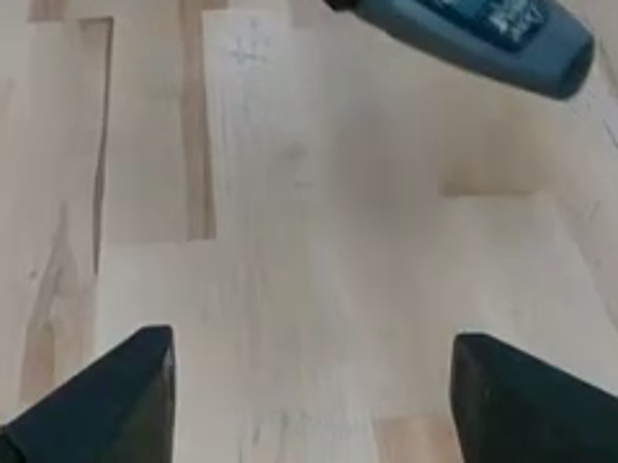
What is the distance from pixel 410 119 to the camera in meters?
0.360

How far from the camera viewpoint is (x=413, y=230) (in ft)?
1.036

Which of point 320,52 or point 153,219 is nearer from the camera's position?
point 153,219

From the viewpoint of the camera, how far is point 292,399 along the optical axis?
264 millimetres

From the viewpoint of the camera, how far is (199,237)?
30.8cm

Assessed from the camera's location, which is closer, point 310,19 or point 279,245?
point 279,245

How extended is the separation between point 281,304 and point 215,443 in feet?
0.188

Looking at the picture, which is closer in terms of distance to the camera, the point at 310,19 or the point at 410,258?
the point at 410,258

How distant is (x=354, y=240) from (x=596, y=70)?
156mm

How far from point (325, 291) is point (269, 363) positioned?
3.6 cm

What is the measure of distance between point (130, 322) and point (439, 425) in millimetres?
107

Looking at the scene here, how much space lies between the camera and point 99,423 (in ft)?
0.250

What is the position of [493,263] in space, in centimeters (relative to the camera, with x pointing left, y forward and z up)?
(-6.5, 30.5, -1.1)

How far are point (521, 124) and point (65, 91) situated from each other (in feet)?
0.652

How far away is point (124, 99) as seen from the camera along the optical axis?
36.2cm

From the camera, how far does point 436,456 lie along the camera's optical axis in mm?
253

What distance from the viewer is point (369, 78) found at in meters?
0.377

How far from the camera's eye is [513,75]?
0.308m

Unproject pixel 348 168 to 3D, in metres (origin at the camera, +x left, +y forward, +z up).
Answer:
(-0.015, 0.337, 0.025)

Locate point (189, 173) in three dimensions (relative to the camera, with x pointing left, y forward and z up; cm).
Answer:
(4.9, 33.2, 2.3)

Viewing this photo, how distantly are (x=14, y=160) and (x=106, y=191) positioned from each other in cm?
4.5
